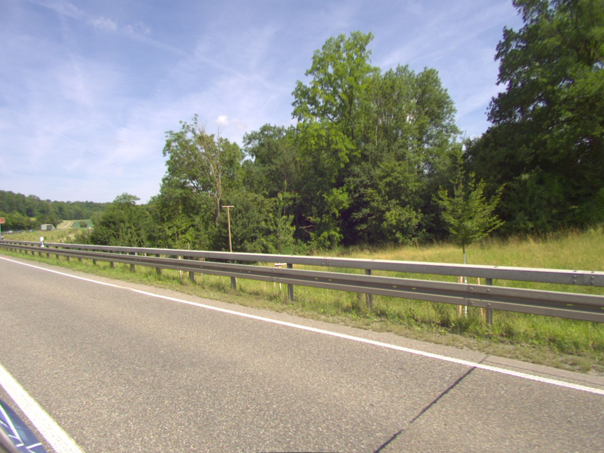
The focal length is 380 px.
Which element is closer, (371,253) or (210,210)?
(371,253)

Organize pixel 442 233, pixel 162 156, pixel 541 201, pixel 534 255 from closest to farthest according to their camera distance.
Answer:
pixel 534 255
pixel 541 201
pixel 442 233
pixel 162 156

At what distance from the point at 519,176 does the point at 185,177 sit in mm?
38221

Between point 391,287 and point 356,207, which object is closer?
point 391,287

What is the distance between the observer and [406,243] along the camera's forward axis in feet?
102

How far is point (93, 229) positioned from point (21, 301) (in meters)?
74.2

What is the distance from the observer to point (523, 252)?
22.8m

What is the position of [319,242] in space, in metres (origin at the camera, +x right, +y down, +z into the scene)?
(1.84, 1.60, 39.39)

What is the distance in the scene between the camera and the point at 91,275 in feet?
45.6

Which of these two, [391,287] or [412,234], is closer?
[391,287]

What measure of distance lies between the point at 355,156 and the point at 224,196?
15882 mm

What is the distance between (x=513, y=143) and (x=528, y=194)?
20.1 ft

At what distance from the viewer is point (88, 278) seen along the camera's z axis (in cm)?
1285

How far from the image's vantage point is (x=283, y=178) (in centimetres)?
4450

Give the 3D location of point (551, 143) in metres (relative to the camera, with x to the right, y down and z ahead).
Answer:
(16.09, -5.19, 24.24)

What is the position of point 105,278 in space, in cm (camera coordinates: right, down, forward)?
(-663, 171, 1274)

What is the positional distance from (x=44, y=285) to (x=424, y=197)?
102 feet

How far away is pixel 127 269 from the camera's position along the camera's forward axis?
13656 millimetres

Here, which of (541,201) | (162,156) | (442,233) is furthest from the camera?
(162,156)

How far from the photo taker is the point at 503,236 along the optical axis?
28845 millimetres

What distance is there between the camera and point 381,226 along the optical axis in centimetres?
3394

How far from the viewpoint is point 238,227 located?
3834 cm

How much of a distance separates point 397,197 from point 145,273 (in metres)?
24.7
